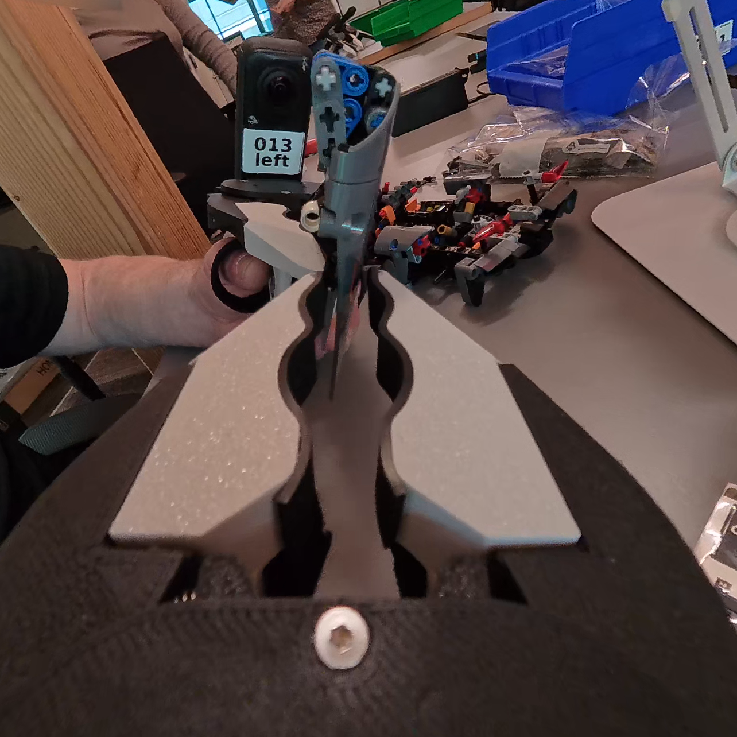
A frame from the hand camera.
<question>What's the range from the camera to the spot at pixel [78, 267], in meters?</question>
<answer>0.447 m</answer>
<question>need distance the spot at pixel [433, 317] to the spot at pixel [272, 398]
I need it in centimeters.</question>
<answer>4.4 cm</answer>
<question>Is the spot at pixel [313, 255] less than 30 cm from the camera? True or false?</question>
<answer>true</answer>
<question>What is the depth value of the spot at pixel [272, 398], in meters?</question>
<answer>0.086 m</answer>
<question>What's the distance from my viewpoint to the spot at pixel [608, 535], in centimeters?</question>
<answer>6.9 cm</answer>
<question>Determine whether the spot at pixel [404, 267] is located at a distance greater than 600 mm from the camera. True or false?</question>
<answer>false</answer>
